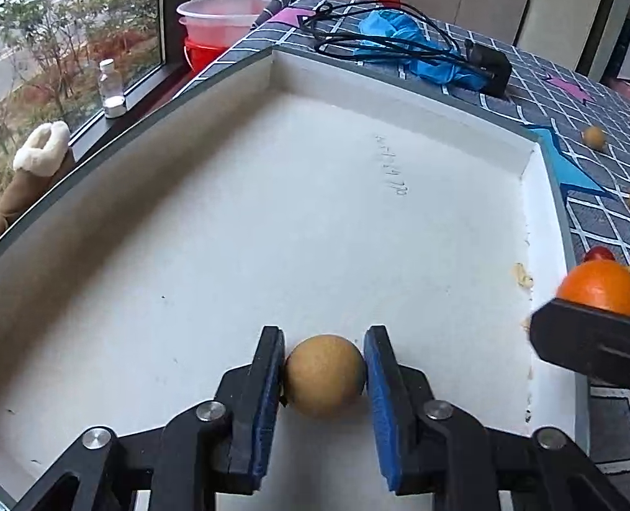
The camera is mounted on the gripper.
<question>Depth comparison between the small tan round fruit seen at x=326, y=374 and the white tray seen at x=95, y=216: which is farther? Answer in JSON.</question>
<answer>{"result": "white tray"}</answer>
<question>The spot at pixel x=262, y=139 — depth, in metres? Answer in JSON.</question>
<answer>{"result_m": 0.220}</answer>
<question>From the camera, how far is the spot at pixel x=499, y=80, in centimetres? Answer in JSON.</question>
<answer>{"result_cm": 32.9}</answer>
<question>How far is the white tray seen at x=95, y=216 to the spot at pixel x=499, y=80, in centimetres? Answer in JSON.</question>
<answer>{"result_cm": 37.5}</answer>
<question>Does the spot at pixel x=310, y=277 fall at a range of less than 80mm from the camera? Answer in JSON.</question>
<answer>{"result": false}</answer>
